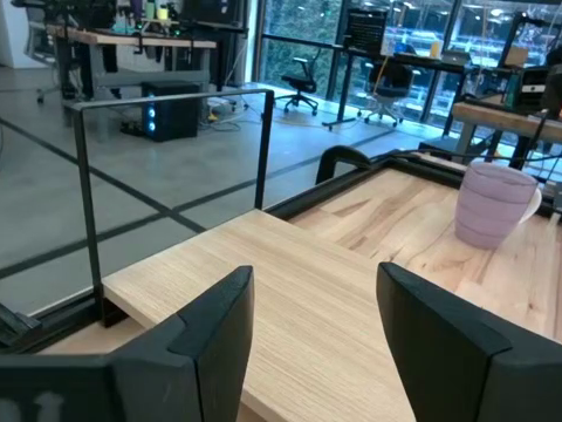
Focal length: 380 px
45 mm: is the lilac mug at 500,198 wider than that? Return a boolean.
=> true
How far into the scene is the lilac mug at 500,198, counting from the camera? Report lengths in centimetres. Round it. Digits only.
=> 49
